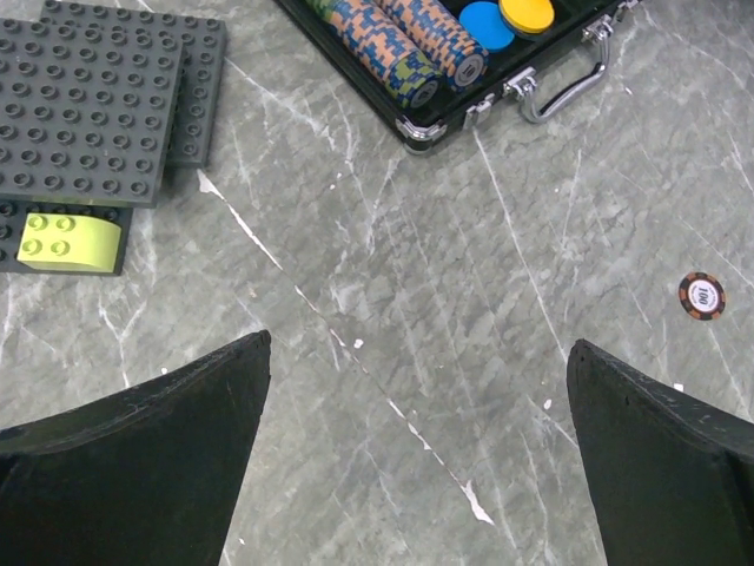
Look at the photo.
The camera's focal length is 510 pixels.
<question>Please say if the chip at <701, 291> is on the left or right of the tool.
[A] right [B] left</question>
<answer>A</answer>
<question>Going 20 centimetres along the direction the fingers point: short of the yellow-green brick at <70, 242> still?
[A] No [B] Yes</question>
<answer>A</answer>
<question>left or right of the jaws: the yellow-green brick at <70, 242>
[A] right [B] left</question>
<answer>B</answer>
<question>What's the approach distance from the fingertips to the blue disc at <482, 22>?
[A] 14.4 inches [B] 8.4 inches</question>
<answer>A</answer>
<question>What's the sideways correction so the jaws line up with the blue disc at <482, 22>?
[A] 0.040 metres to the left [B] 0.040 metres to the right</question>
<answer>B</answer>
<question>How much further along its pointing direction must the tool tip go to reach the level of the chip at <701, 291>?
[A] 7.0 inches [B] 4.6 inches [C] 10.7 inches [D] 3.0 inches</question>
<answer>A</answer>
